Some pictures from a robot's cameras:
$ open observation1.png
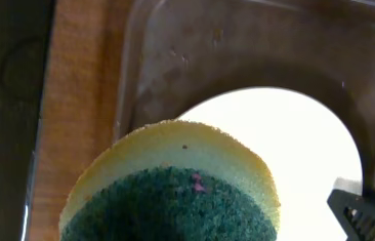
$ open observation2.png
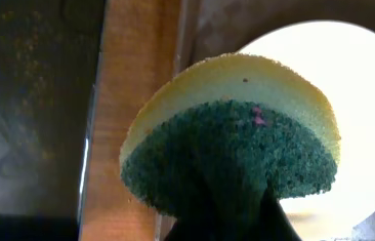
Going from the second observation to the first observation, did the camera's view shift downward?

no

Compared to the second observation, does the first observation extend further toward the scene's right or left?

right

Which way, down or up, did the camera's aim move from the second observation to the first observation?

up

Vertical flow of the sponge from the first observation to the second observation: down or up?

up

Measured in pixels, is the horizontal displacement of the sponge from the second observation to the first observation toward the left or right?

left

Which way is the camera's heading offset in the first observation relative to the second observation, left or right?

right

